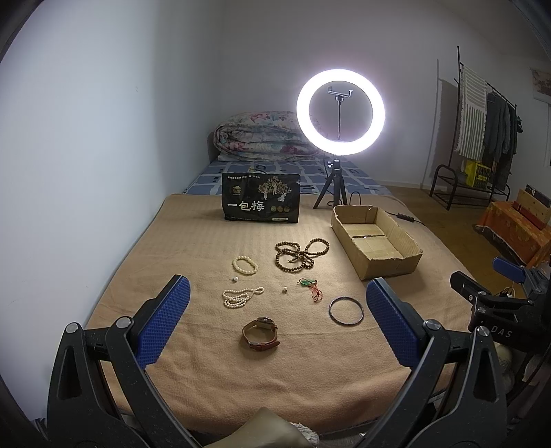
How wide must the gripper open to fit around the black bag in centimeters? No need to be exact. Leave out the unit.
14
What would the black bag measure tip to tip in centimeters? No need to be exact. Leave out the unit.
24
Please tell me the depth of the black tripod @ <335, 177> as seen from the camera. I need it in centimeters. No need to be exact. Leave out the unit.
64
